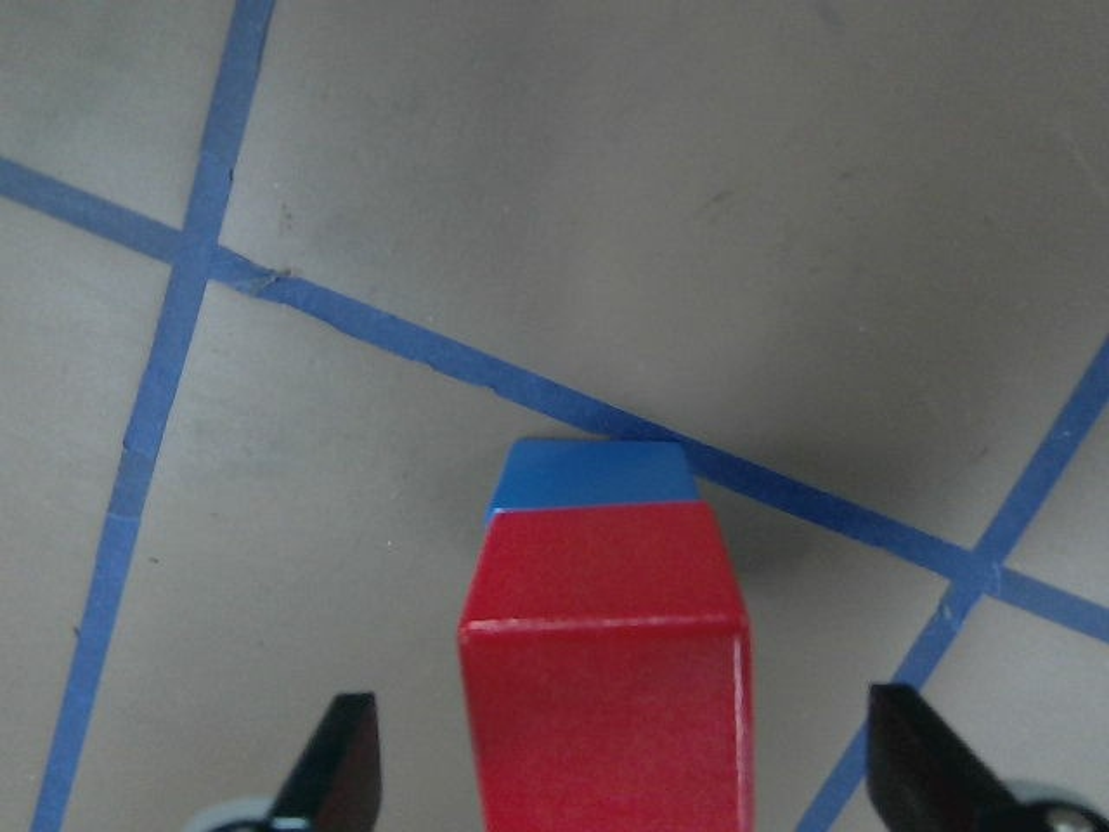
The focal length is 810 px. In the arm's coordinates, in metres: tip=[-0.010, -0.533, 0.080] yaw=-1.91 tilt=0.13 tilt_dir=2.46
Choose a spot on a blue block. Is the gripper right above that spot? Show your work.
Blue block: at (548, 472)
Spot straight below the gripper: (617, 706)
Offset right in the picture ≈ -0.016 m
Offset up in the picture ≈ 0.034 m
Picture right, in the arm's axes = (cos(yaw), sin(yaw)) = (cos(-1.91), sin(-1.91)) = (-0.333, -0.943)
Picture up, in the arm's axes = (-sin(yaw), cos(yaw)) = (0.943, -0.333)
Move = offset right × picture right + offset up × picture up = -0.016 × (-0.333, -0.943) + 0.034 × (0.943, -0.333) = (0.037, 0.004) m
New position = tip + move = (-0.010, -0.533) + (0.037, 0.004) = (0.027, -0.529) m
Distance to move = √(0.037² + 0.004²) = 0.037 m
Lined up (within 0.02 m)? 0.037 ≥ 0.02, so no
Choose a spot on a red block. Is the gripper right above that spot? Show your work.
Red block: at (607, 642)
Spot straight below the gripper: (617, 706)
Offset right in the picture ≈ -0.002 m
Offset up in the picture ≈ 0.025 m
Picture right, in the arm's axes = (cos(yaw), sin(yaw)) = (cos(-1.91), sin(-1.91)) = (-0.333, -0.943)
Picture up, in the arm's axes = (-sin(yaw), cos(yaw)) = (0.943, -0.333)
Move = offset right × picture right + offset up × picture up = -0.002 × (-0.333, -0.943) + 0.025 × (0.943, -0.333) = (0.024, -0.006) m
New position = tip + move = (-0.010, -0.533) + (0.024, -0.006) = (0.014, -0.539) m
Distance to move = √(0.024² + (-0.006)²) = 0.025 m
Lined up (within 0.02 m)? 0.025 ≥ 0.02, so no
